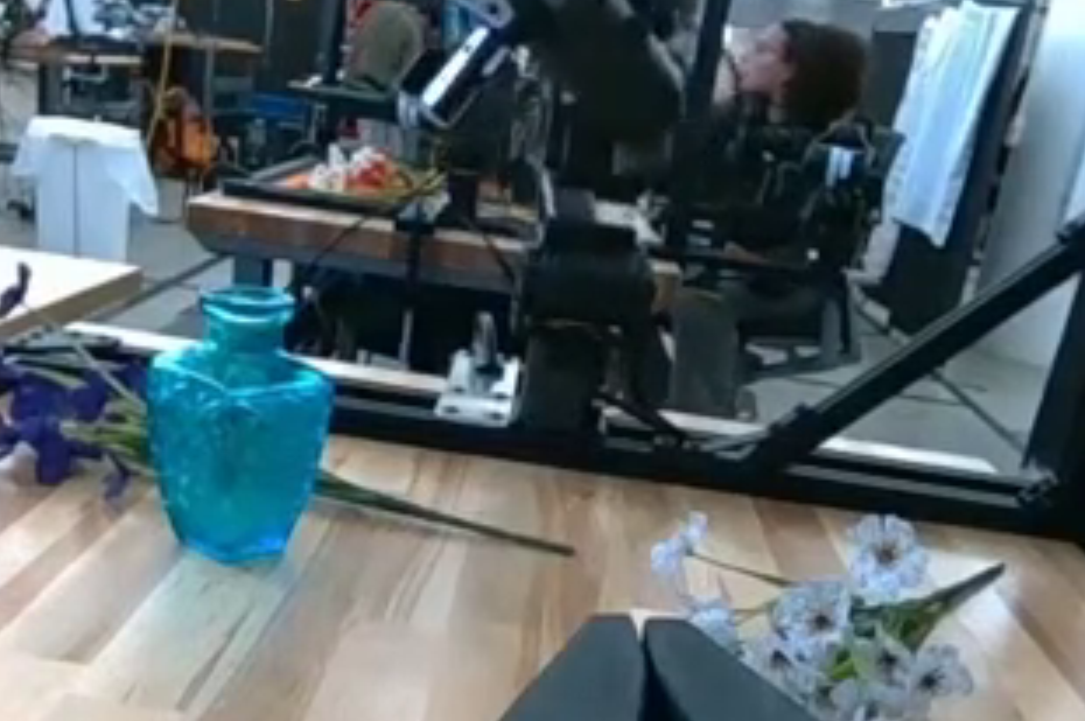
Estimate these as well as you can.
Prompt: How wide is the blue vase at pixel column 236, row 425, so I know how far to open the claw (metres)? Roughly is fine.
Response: I'd say 0.08 metres.

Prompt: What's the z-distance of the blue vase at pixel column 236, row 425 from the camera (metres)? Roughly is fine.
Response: Roughly 0.51 metres from the viewpoint.

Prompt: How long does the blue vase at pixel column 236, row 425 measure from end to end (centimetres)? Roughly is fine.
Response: I make the blue vase at pixel column 236, row 425 about 13 centimetres.

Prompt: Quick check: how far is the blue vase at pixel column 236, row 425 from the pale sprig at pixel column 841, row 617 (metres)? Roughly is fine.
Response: Somewhere around 0.28 metres.

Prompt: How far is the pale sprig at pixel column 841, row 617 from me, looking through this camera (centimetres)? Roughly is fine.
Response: Estimated at 45 centimetres.

